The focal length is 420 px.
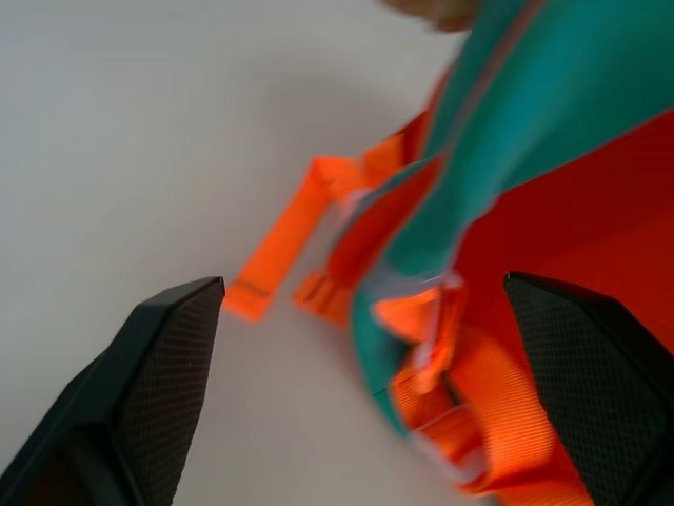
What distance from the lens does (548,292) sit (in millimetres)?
84

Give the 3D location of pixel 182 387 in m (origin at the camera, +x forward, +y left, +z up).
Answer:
(0.075, 0.027, -0.024)

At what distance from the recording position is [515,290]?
98mm

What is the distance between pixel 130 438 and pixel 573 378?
74mm

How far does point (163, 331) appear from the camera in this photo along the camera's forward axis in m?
0.07

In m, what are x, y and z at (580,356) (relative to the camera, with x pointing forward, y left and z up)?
(0.073, -0.044, -0.018)

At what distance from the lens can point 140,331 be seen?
0.07m

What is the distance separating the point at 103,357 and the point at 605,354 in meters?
0.08

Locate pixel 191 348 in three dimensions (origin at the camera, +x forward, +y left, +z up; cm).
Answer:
(8.0, 2.7, -1.8)

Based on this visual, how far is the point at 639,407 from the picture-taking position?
0.197ft

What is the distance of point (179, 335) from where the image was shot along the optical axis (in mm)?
74

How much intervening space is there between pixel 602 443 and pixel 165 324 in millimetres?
75

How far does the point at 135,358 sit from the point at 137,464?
0.050 feet

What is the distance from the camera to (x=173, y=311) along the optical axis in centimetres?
7.3

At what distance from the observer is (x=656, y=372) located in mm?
60

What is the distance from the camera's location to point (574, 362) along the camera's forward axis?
0.245 feet
